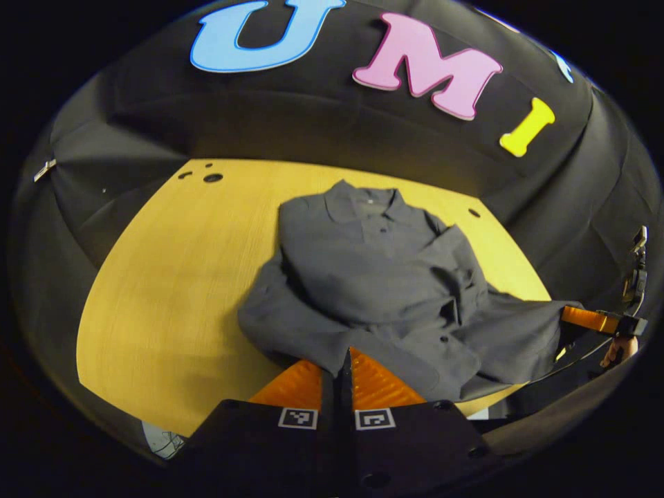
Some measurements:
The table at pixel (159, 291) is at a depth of 26 cm.
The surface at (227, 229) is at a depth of 38 cm.
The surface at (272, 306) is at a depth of 26 cm.
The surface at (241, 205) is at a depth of 44 cm.
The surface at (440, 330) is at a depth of 27 cm.
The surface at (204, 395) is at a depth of 18 cm.
